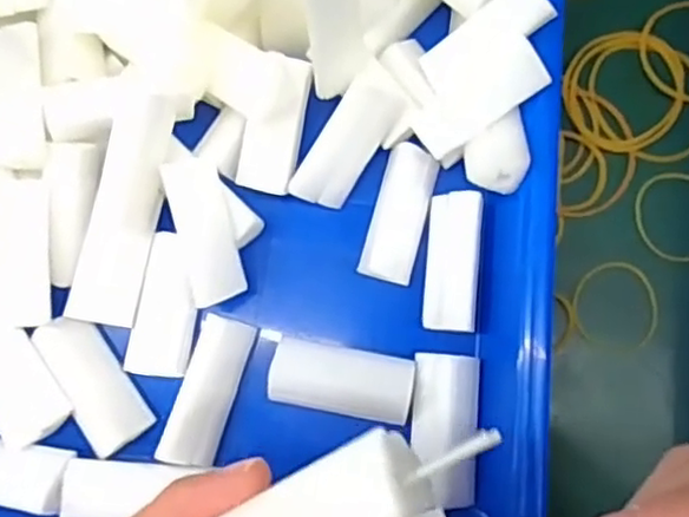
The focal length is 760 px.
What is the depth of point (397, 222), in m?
0.252
